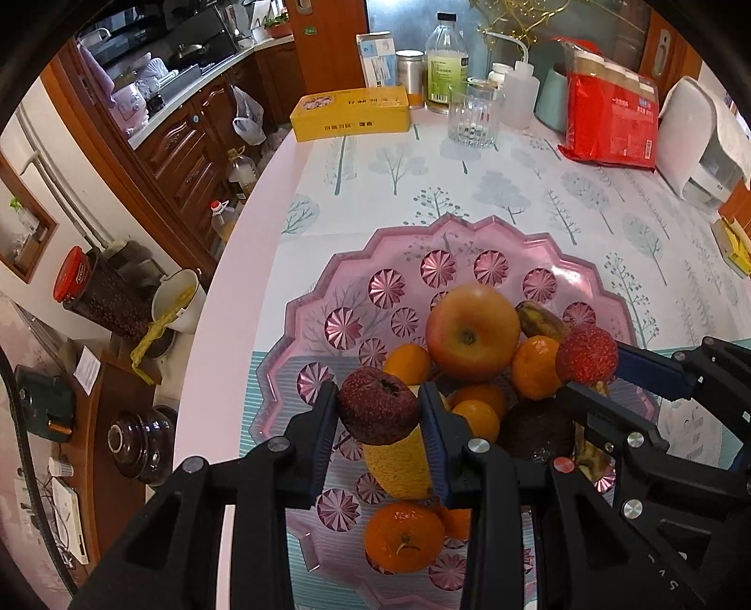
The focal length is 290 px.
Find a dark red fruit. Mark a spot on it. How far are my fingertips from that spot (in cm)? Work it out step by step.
Where the fingertips would meet: pixel (373, 393), depth ≈ 13.1 cm
Dark red fruit: pixel (379, 409), depth ≈ 10.2 cm
Forward = object depth − fingertip depth = 10.2 − 13.1 = -2.9 cm
Right of the fingertips ≈ 0.2 cm
Down from the fingertips ≈ -0.1 cm
Total distance = √(forward² + right² + down²) = √((-2.9)² + 0.2² + (-0.1)²) = 2.9 cm
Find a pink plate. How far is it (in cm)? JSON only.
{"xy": [371, 301], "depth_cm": 20.7}
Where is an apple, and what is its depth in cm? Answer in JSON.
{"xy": [473, 329], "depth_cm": 16.9}
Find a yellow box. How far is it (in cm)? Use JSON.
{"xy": [381, 109], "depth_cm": 34.1}
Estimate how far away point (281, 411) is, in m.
0.162
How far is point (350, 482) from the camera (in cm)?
16.5
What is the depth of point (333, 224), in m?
0.298
